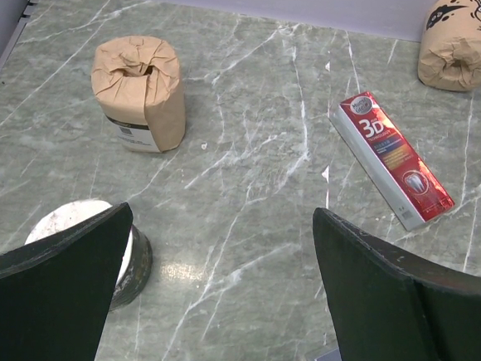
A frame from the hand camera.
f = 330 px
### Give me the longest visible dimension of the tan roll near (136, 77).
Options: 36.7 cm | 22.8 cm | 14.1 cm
14.1 cm

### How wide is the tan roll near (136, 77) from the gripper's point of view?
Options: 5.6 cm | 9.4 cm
9.4 cm

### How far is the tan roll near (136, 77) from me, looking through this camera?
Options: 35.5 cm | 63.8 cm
35.5 cm

